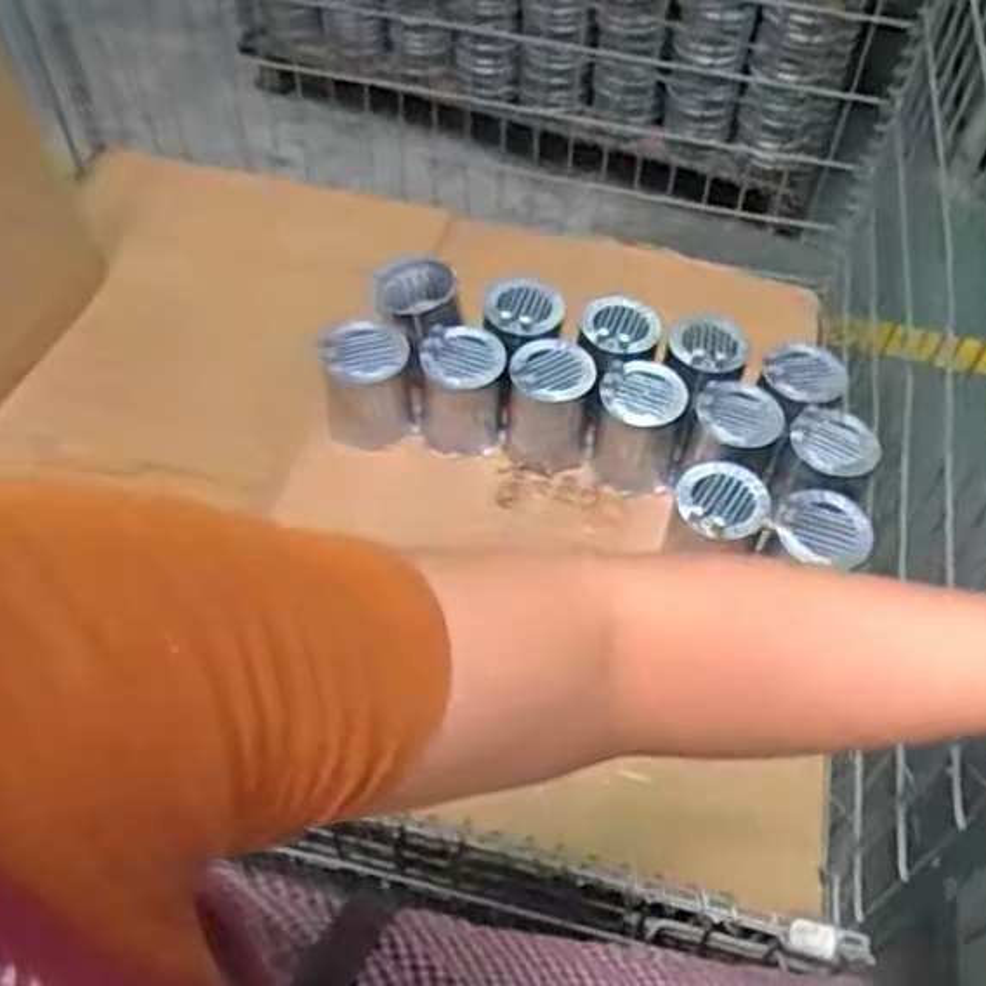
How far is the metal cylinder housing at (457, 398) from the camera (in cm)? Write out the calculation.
Edges: (462, 324), (462, 455)
Real span ≈ 14.1 cm
Apparent span = 455 - 324 = 131 px
Focal length ≈ 1000 px
Distance from the camera = focal length * real span / apparent span = 1000 * 14.1 / 131 = 107.6 cm
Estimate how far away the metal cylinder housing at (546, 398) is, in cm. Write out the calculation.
Edges: (554, 338), (550, 474)
Real span ≈ 14.8 cm
Apparent span = sqrt((554 - 550)^2 + (474 - 338)^2) = 136 px
Distance from the camera = focal length * real span / apparent span = 1000 * 14.8 / 136 = 108.8 cm
